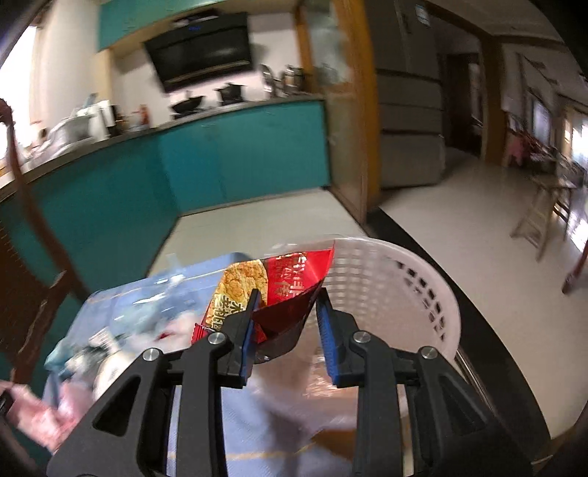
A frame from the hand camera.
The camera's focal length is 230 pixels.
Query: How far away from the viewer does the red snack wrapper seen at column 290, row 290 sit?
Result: approx. 0.12 m
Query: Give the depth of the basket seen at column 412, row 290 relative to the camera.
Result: approx. 0.29 m
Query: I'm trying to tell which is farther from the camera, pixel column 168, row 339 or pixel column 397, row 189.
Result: pixel column 397, row 189
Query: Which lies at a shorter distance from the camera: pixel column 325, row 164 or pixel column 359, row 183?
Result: pixel column 359, row 183
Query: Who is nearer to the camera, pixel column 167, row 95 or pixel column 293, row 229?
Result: pixel column 293, row 229
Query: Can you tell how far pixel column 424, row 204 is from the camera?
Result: approx. 1.47 m
